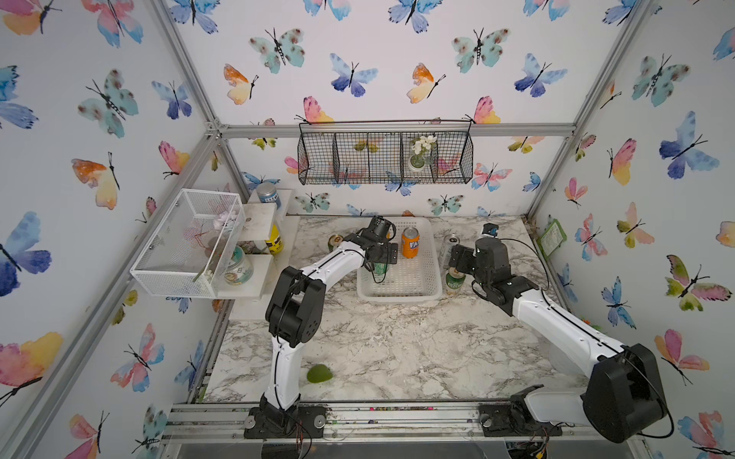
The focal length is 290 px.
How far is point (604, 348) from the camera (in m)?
0.447
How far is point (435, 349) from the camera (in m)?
0.876
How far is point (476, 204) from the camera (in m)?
1.200
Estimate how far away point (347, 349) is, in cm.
87.7
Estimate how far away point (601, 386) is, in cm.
42.0
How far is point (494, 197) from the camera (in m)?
1.175
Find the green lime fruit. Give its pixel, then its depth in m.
(322, 371), 0.821 m
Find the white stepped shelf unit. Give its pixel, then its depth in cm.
(281, 216), 102.1 cm
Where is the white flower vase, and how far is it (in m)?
(423, 148), 0.909 m
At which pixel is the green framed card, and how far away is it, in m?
(554, 235), 1.103 m
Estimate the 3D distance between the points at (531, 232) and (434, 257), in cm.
50.7
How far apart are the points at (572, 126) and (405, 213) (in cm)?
65.4
